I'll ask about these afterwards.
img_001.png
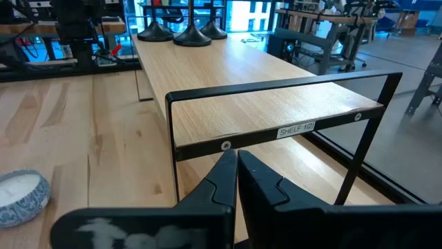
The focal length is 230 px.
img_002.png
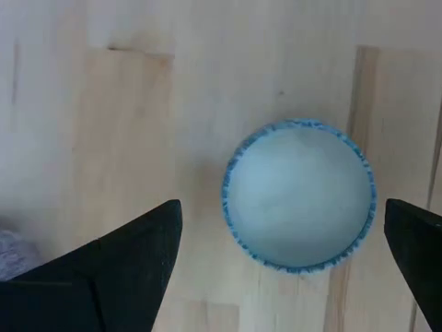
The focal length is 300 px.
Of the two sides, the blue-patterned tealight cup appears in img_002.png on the right.
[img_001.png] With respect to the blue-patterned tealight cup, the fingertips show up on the right side of the frame.
